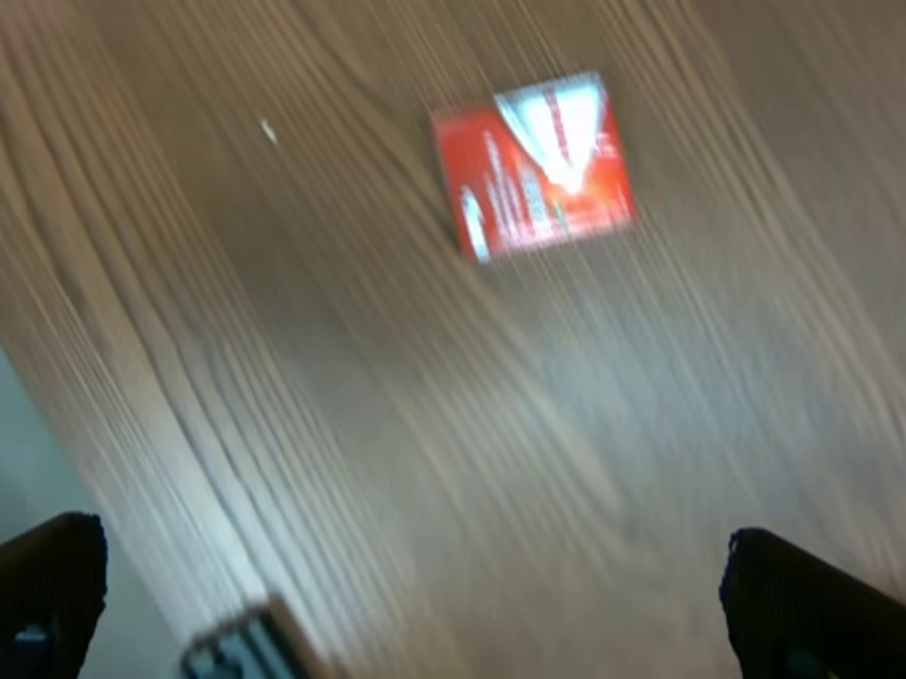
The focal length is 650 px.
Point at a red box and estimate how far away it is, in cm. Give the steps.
Location: (531, 148)
Edges: (448, 188), (621, 146)
Span in pixels = √((621 - 448)² + (188 - 146)²) = 178 px
Physical span ≈ 8.7 cm
Depth = focal length × physical span / span in pixels = 650 × 8.7 / 178 = 31.8 cm
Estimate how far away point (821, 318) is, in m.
0.345
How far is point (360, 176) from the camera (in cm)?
35.5
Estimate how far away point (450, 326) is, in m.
0.356
